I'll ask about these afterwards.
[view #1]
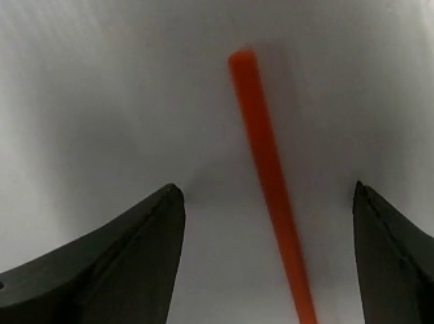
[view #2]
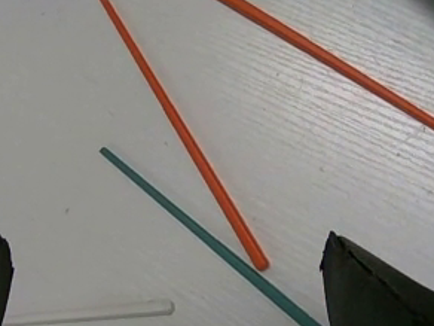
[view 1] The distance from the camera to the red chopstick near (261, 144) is 14.3 centimetres.
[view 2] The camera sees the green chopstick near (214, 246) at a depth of 31.1 centimetres.
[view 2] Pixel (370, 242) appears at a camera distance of 29.2 centimetres.
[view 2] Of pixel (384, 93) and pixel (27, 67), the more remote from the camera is pixel (27, 67).
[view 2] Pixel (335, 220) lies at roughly 29.8 centimetres from the camera.
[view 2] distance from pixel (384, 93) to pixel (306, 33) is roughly 5.2 centimetres
